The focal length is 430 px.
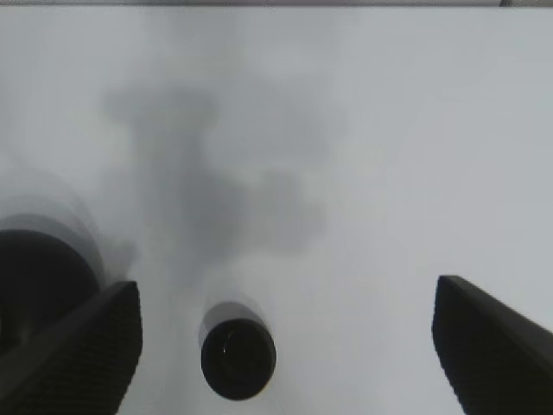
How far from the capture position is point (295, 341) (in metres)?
0.325

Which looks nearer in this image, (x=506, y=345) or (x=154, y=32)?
(x=506, y=345)

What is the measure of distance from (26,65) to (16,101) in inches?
1.34

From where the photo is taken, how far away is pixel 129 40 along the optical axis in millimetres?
380

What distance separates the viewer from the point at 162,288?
1.146 feet

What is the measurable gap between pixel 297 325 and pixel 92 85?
0.269m

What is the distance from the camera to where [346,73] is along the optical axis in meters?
0.342

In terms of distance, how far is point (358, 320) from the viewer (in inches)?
12.53

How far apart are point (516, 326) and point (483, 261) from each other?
243mm

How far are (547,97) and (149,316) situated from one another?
34.2 cm

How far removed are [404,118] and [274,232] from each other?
133 millimetres

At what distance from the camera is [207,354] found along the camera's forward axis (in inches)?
12.29

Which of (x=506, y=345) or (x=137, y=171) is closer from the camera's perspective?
(x=506, y=345)

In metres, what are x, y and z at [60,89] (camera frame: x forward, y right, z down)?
(0.386, -0.191, -0.091)

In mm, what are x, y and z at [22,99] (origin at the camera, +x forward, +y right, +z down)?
(391, -228, -83)

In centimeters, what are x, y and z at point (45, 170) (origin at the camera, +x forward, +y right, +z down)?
(38.1, -20.2, -1.9)

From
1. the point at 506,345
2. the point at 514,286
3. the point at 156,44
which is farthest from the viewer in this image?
the point at 156,44

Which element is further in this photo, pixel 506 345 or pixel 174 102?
pixel 174 102

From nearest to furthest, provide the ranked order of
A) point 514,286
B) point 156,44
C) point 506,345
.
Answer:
1. point 506,345
2. point 514,286
3. point 156,44

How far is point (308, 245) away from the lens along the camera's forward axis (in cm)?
33.2

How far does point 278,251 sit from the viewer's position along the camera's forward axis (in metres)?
0.335

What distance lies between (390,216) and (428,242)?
3.2cm

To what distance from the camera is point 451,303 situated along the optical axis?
106mm
